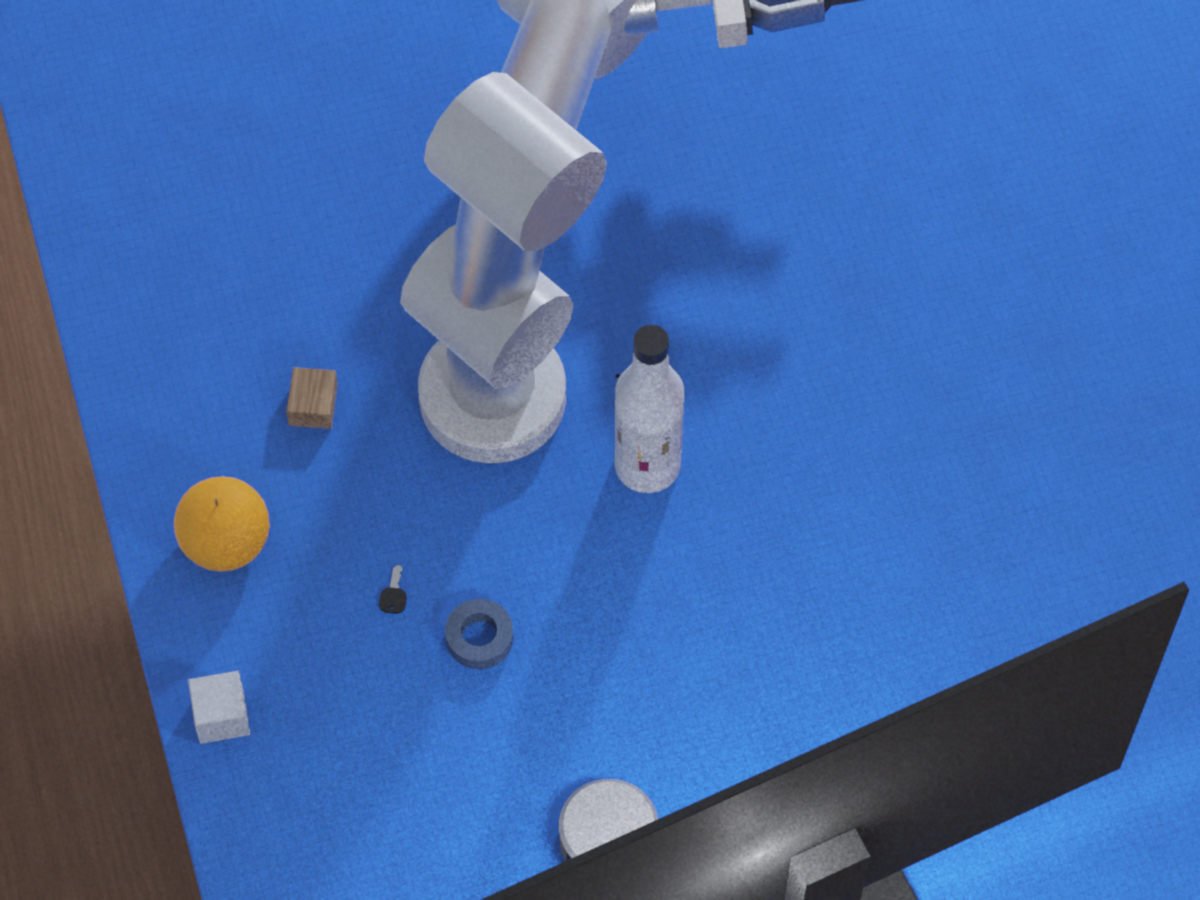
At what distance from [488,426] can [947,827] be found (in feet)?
1.939

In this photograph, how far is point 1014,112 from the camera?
3.124 metres

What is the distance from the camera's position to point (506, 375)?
2.811m

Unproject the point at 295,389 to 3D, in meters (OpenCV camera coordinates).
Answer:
(-0.276, -0.055, 2.956)

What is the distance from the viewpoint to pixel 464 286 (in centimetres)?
275.9

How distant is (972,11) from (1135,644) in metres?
0.941

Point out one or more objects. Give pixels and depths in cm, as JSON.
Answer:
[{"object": "cube", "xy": [219, 707], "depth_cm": 279.8}]

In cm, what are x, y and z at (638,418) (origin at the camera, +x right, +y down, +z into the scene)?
(3.3, -2.7, 281.6)

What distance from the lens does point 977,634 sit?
2.876 m

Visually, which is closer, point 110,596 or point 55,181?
point 55,181

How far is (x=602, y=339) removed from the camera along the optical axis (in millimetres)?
3011

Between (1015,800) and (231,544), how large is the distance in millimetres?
720

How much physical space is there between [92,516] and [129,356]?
0.720 meters

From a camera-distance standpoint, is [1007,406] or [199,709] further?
[1007,406]

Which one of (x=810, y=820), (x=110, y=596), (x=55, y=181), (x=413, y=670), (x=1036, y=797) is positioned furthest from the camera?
(x=110, y=596)

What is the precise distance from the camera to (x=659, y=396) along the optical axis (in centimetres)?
279.8

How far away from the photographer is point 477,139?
8.636 ft

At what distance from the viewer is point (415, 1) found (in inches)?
125.29
